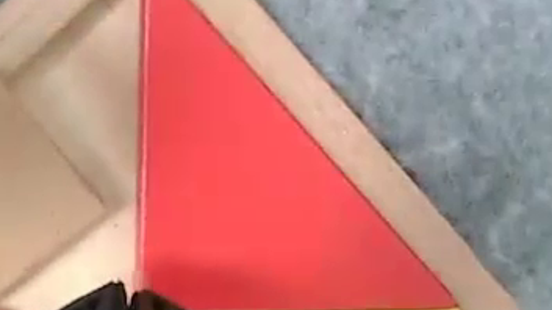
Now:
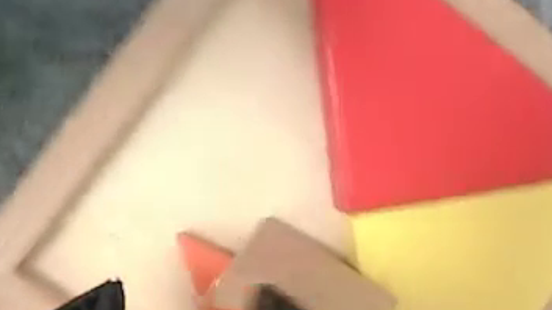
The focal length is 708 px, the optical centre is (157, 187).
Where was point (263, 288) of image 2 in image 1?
out of view
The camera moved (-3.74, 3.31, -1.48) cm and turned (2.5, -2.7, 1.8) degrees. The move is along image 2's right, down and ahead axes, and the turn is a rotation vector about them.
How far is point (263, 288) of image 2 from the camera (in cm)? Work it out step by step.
Same point in image 1: out of view, so can't triangulate
Depth by eye ≈ 12.7 cm
